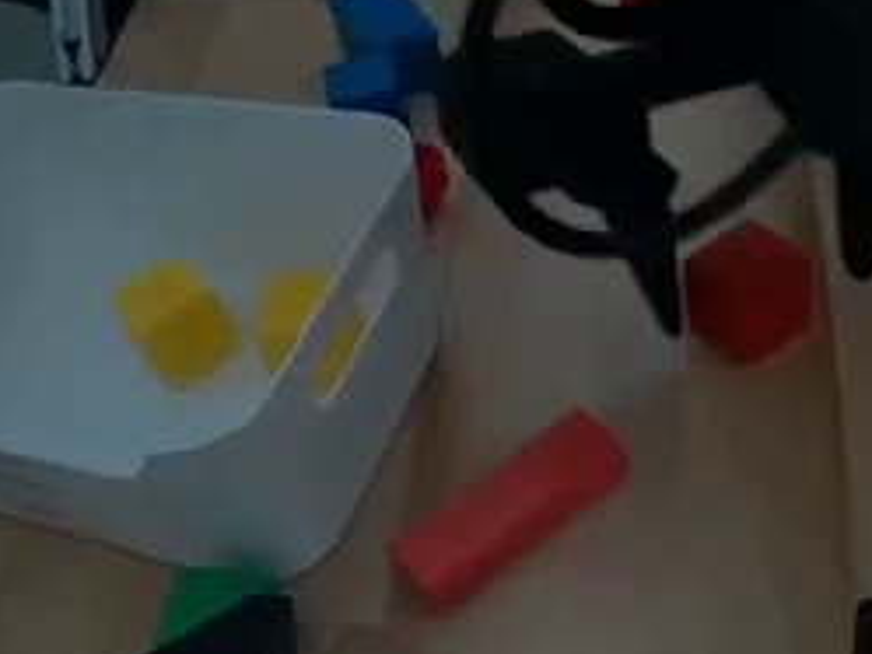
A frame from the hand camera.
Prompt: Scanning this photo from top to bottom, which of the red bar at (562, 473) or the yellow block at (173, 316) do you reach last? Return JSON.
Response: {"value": "the red bar"}

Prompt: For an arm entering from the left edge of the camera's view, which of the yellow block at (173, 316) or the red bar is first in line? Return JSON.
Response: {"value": "the yellow block"}

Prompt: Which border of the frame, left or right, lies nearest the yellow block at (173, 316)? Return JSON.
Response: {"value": "left"}

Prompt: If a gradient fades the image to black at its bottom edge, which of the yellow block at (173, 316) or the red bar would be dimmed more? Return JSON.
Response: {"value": "the red bar"}

